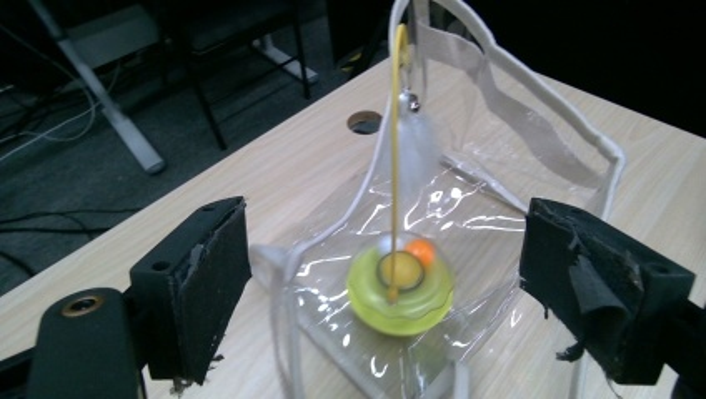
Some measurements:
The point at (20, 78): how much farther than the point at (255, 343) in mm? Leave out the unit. 1276
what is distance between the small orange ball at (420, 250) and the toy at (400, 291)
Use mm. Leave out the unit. 41
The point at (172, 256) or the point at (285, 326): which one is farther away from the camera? point at (285, 326)
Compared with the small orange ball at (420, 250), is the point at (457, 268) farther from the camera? Yes.
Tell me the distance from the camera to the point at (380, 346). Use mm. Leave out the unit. 305
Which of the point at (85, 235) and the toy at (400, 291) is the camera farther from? point at (85, 235)
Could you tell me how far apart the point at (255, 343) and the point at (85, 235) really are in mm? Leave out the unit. 1208
